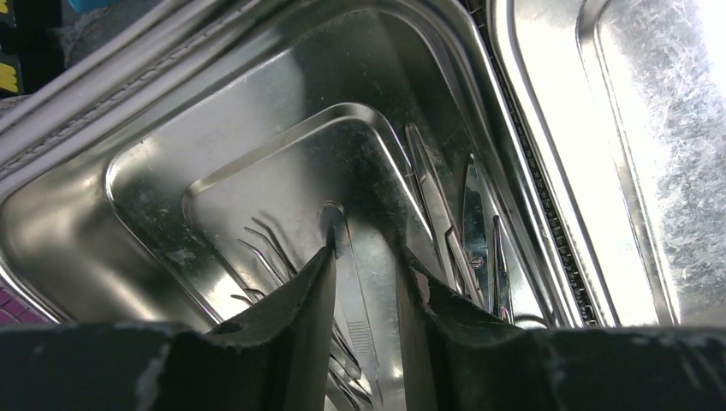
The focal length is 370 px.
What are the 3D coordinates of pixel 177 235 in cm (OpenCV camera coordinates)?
(-8.6, 1.3, 16.5)

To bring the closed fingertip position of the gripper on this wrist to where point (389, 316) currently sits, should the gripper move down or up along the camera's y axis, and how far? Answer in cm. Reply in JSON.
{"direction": "down", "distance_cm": 3.4}

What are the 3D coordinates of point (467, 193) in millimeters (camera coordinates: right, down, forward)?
(39, -5, 148)

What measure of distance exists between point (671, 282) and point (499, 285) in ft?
0.231

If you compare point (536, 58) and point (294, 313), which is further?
point (536, 58)

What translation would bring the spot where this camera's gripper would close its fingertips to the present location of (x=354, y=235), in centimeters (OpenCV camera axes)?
(-0.4, -0.6, 1.0)

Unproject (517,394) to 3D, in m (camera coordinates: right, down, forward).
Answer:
(0.015, 0.019, 0.036)

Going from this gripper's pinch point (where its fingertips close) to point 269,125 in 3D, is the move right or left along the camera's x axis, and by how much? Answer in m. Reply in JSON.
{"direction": "left", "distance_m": 0.036}

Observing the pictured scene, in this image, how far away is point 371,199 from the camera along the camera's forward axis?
0.496 ft

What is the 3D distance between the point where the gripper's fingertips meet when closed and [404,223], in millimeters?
21

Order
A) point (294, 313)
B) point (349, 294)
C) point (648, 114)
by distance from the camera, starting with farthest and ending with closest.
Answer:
point (349, 294), point (648, 114), point (294, 313)

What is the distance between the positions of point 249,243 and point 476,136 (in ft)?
0.347

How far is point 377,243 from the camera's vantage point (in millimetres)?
160

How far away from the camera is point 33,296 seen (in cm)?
12.2

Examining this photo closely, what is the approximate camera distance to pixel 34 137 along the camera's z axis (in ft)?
0.256

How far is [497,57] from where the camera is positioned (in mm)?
85

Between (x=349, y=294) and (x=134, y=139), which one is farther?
(x=349, y=294)

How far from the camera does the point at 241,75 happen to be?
133 millimetres

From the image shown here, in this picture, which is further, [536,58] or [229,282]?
[229,282]

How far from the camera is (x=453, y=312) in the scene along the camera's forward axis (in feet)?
0.266

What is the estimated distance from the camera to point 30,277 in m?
0.122

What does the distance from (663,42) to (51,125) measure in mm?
168

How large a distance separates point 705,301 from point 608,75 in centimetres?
11.3

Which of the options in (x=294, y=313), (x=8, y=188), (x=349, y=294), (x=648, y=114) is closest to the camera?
(x=294, y=313)

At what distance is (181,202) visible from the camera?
157mm

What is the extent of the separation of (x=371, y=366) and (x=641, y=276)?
0.434ft

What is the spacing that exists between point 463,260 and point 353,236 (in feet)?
0.162
